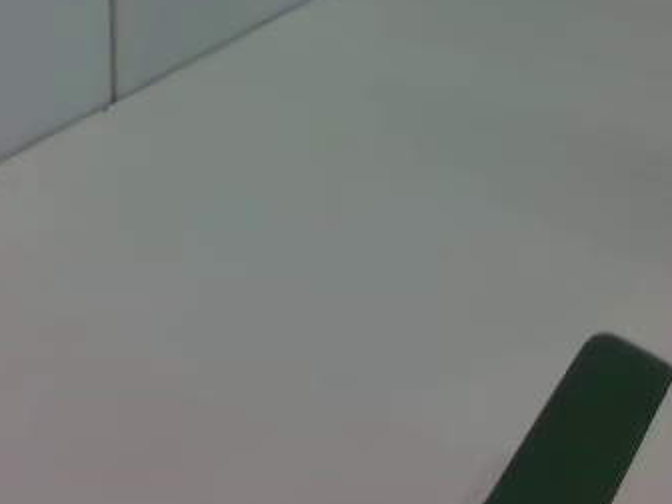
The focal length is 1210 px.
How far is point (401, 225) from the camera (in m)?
0.408
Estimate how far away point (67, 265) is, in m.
0.377
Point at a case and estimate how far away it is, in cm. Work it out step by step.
Pixel: (571, 457)
Edge pixels: (522, 441), (613, 499)
Size in the image = √((613 − 522)² + (499 − 441)²) = 108 px
Actual size ≈ 2.6 cm
Distance = focal length × actual size ÷ size in the image = 1210 × 2.6 ÷ 108 = 29.1 cm
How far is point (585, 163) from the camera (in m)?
0.454
